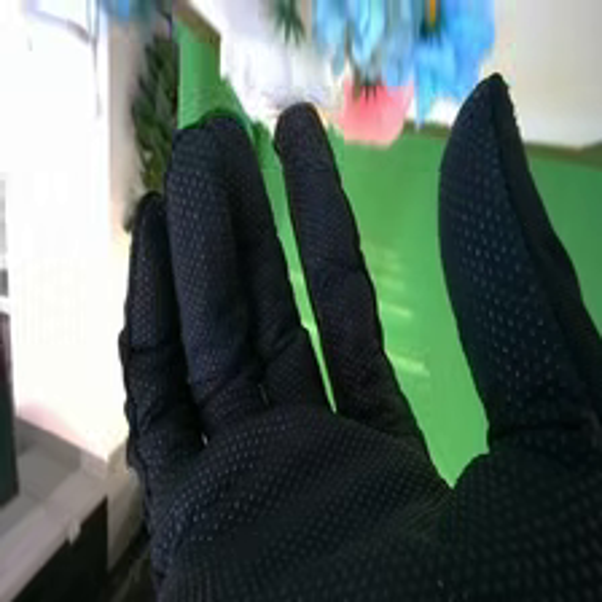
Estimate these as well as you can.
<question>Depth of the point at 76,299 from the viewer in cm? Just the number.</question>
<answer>236</answer>
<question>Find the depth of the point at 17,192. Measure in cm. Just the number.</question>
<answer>232</answer>
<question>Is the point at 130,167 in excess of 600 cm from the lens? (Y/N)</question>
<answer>N</answer>
